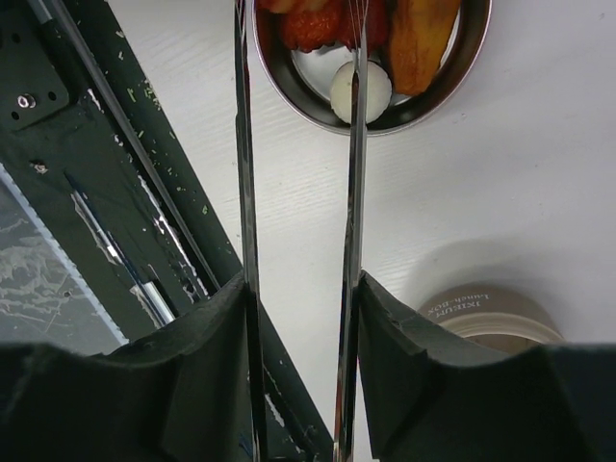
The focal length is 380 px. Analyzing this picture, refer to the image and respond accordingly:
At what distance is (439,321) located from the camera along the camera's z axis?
25.9 centimetres

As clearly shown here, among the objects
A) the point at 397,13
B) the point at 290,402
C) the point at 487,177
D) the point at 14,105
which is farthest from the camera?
the point at 290,402

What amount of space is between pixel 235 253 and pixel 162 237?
6.3 cm

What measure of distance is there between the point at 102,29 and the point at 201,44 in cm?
7.7

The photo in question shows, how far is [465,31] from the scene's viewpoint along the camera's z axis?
0.613 feet

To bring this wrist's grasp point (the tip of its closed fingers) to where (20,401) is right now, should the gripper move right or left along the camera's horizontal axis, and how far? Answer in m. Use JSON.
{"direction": "left", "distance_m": 0.022}

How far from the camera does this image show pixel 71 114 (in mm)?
278

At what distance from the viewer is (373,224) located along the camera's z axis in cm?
27.7

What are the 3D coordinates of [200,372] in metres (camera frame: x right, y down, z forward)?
(-0.018, 0.024, 0.064)

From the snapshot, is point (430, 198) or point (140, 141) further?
point (140, 141)

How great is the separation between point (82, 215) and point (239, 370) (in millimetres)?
283

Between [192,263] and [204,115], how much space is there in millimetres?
128

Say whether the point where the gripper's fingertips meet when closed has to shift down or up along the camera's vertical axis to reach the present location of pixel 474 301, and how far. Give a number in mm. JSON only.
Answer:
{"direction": "down", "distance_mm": 32}

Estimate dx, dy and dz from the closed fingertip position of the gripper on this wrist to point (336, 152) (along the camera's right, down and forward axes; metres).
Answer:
(0.021, -0.071, 0.108)

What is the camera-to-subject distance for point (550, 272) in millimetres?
267

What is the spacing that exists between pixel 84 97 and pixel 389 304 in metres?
0.277

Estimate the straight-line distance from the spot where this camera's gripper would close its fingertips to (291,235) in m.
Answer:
0.145

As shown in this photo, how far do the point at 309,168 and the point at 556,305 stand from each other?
0.210 meters

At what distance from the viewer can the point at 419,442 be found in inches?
2.45

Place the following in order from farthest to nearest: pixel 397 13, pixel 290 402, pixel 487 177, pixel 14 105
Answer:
pixel 290 402, pixel 14 105, pixel 487 177, pixel 397 13

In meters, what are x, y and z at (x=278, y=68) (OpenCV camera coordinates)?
(-0.016, -0.088, 0.201)

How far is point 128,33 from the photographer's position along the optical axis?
246 millimetres

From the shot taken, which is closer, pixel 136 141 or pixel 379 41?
pixel 379 41

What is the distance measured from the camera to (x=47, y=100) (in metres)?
0.270

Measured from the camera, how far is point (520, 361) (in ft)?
0.113

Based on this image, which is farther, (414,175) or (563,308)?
(563,308)

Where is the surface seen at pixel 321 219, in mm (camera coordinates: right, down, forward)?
(11, -9, 283)
